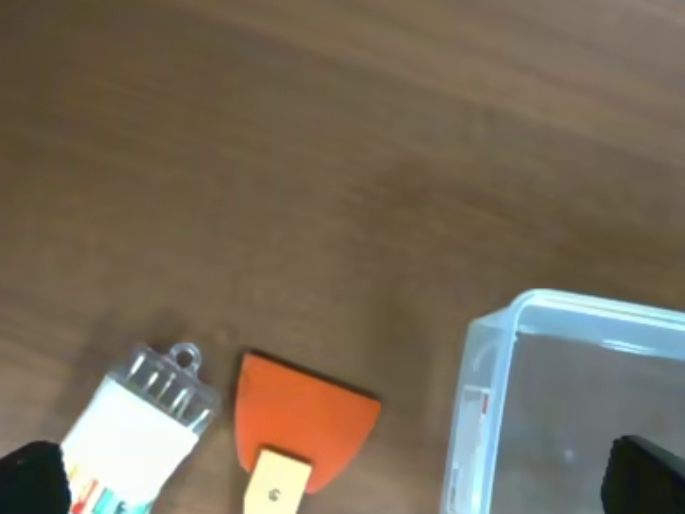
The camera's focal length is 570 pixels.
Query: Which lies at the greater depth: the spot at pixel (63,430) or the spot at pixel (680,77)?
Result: spot at pixel (680,77)
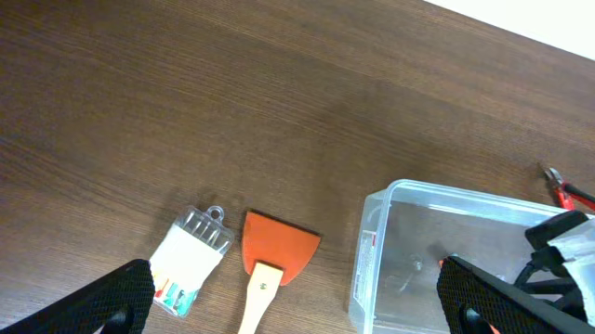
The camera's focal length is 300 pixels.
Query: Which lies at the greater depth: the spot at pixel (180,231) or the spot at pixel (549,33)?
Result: spot at pixel (549,33)
